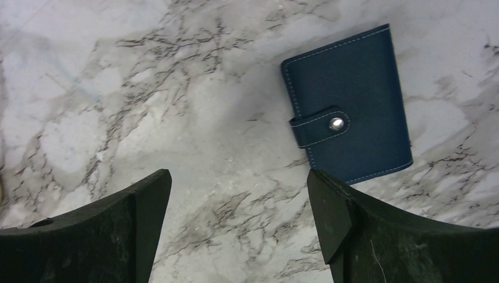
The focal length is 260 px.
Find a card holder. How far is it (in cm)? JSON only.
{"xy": [349, 124], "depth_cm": 17.8}
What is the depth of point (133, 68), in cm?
19.0
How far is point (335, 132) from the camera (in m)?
0.18
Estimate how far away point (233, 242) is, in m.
0.24
